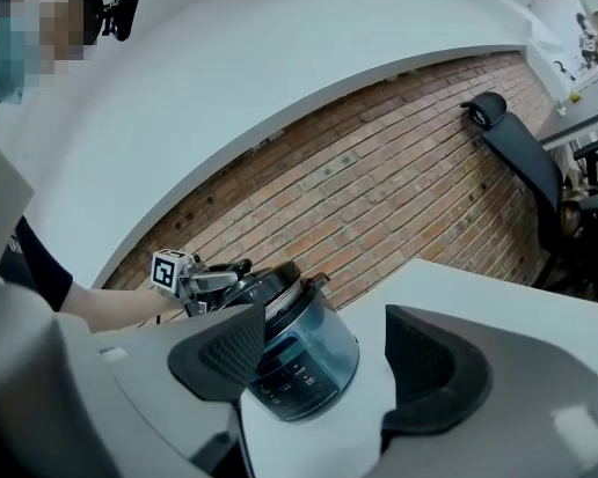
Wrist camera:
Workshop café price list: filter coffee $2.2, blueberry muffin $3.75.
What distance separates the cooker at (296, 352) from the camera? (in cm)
The cooker at (296, 352) sits 23.0 cm from the camera.
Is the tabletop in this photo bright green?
No, the tabletop is white.
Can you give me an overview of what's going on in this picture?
A countertop appliance with a dark, shiny body sits on a white table, seen between the two dark jaws of a gripper. Someone's arm reaches in from the left, beside a device carrying a black-and-white marker cube. Behind the table are a brick wall and a black office chair.
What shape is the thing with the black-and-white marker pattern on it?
It is shaped like a cube.
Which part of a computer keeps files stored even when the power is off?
The storage drive, such as an SSD
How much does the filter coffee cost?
$2.2
